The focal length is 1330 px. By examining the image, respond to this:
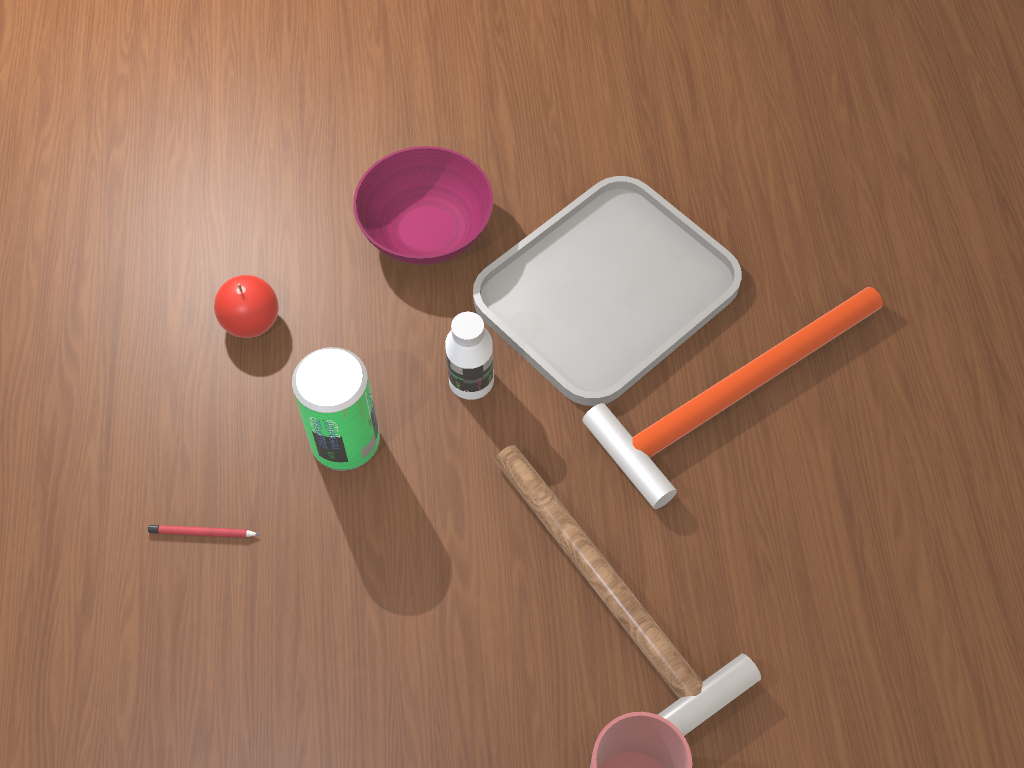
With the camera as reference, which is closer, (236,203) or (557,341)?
(557,341)

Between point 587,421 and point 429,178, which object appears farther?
point 429,178

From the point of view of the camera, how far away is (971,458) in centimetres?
124.8

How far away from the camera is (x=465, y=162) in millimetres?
1368

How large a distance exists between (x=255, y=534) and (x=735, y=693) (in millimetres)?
450

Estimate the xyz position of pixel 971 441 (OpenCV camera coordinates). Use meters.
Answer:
(0.435, 0.054, 1.257)

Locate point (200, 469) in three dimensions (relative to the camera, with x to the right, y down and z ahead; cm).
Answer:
(-29.3, 8.1, 124.9)

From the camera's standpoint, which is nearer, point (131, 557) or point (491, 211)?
point (131, 557)

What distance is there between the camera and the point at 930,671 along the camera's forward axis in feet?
3.76

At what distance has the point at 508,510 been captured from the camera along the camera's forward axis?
1.23 meters

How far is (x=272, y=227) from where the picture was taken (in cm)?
138.8

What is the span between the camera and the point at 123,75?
1495 mm

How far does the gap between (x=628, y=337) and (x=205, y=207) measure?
0.47 meters

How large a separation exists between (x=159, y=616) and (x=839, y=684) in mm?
598

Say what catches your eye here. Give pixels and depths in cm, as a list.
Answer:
- bottle (469, 357): 122.0 cm
- tray (606, 289): 134.2 cm

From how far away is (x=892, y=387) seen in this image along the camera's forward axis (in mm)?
1286

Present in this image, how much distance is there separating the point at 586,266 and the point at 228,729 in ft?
1.87

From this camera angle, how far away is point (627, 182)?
4.577 ft
